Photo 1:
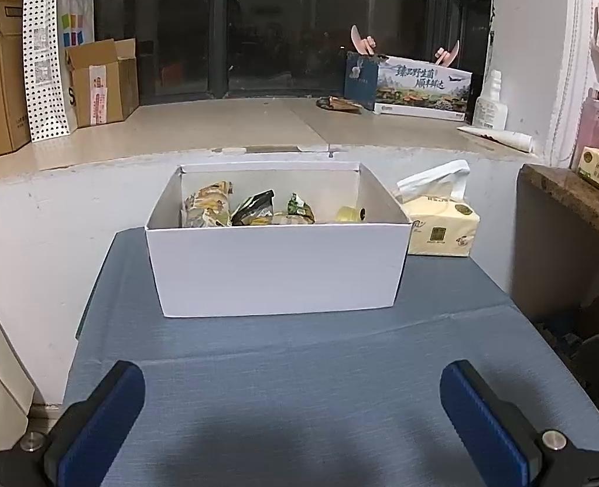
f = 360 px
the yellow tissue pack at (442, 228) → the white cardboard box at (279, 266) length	11 in
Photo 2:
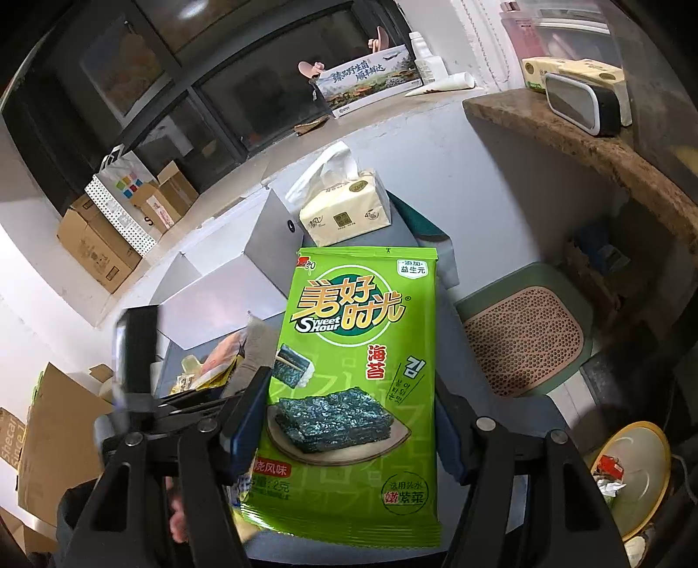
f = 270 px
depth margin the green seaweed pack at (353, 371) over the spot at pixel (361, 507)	1 in
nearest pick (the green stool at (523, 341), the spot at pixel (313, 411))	the spot at pixel (313, 411)
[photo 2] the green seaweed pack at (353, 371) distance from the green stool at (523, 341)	34 in
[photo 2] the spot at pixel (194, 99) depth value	27 in
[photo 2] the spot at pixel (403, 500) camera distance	3 in
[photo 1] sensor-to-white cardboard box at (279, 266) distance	15 in
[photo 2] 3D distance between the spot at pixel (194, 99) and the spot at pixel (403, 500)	47 in
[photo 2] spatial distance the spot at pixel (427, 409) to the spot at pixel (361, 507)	2 in
